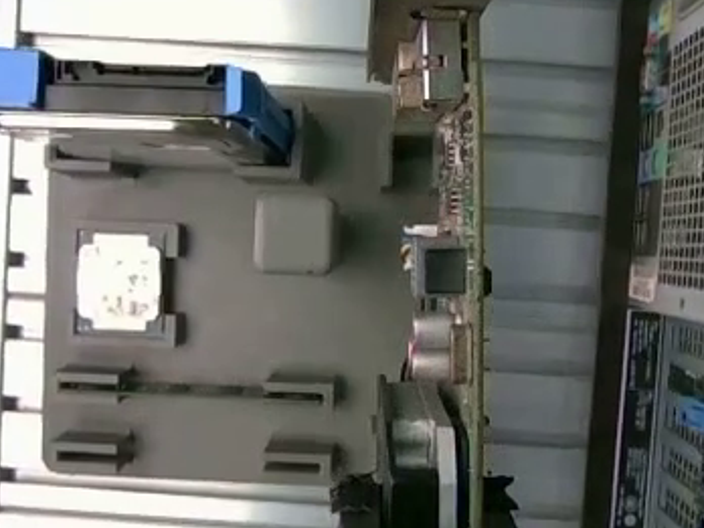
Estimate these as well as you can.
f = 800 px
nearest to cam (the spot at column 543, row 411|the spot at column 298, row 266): the spot at column 298, row 266
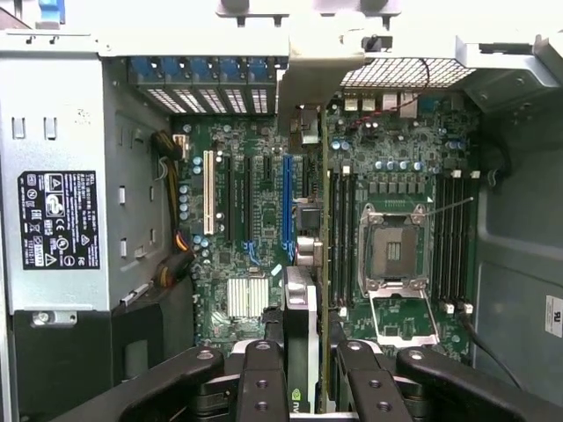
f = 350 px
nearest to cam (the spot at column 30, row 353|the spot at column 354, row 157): the spot at column 30, row 353
